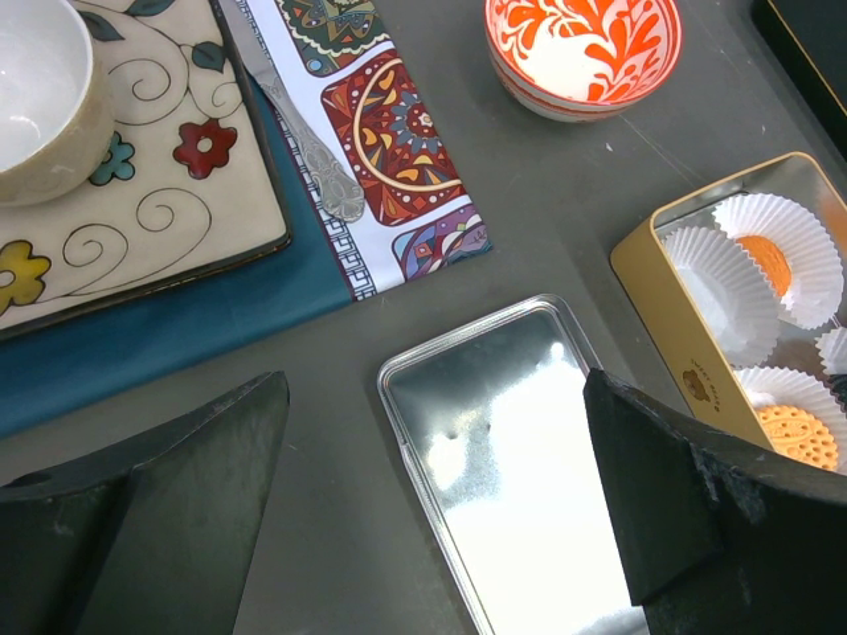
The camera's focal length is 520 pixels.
Does the claw lie to the left of the placemat near x=62, y=367 here?
a) No
b) Yes
Answer: a
To place the white bowl near x=36, y=27 at the horizontal centre of the image, should we move it left or right?
a) right
b) left
Answer: a
What vertical direction in the picture is the placemat near x=62, y=367 from the flowered plate near x=180, y=204, up or down?
a) up
b) down
Answer: b
If the flowered plate near x=180, y=204 stays put, does the gripper need to shift left to align with it?
a) No
b) Yes
Answer: b
